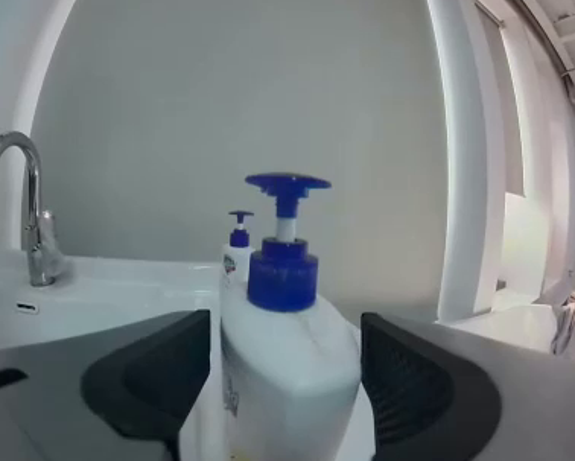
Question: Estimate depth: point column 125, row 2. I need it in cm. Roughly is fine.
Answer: Close to 41 centimetres.

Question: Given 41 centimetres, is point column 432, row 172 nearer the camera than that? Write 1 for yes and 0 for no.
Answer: 0

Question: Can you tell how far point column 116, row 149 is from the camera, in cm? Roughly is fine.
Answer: The depth is 50 centimetres.

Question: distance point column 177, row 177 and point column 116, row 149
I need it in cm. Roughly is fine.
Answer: Close to 19 centimetres.

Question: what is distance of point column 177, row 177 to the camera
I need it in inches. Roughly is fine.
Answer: Approximately 22 inches.

